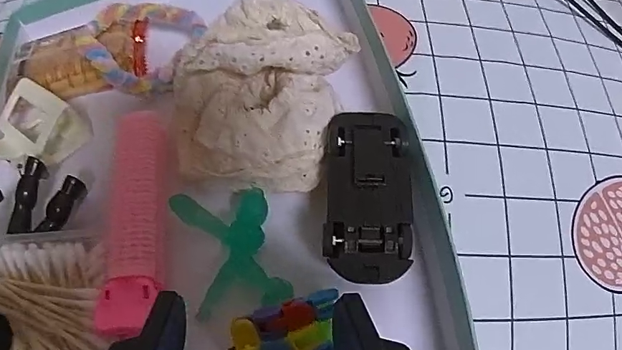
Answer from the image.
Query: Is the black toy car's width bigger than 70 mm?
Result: No.
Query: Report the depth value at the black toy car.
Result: From the lens, the black toy car is about 166 mm away.
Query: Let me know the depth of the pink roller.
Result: The camera is separated from the pink roller by 180 mm.
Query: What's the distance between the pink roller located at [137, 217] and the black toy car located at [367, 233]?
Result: The real-world distance between the pink roller located at [137, 217] and the black toy car located at [367, 233] is approximately 94 mm.
